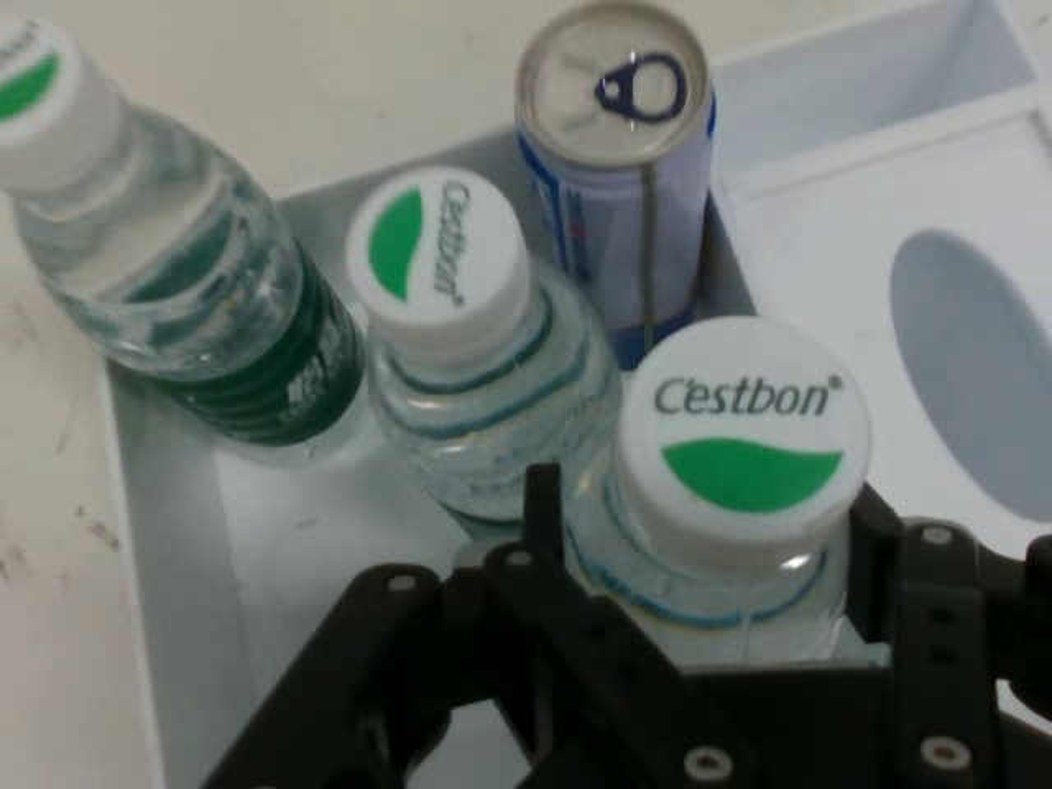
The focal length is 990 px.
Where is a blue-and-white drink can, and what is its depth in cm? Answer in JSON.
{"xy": [615, 106], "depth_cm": 24.6}
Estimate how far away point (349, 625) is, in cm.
12.8
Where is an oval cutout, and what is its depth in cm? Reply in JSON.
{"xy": [973, 344], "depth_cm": 27.8}
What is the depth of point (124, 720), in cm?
34.2
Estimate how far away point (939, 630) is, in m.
0.113
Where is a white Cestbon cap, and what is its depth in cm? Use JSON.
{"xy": [743, 431], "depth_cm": 14.3}
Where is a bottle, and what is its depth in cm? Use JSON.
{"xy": [495, 378], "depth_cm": 20.2}
